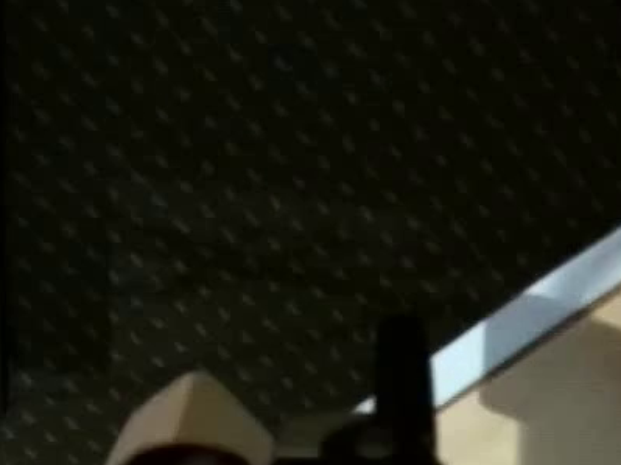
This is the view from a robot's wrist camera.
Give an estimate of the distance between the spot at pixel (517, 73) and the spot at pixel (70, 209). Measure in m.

It's about 0.380 m.

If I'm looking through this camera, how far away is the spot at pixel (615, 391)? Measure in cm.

That's 20.0 cm.

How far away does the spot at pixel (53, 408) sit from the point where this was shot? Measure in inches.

It's 40.4 in away.

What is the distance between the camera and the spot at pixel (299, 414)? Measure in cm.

Roughly 101.7 cm from the viewpoint.

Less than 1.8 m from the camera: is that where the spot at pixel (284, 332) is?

yes

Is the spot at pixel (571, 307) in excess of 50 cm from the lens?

no

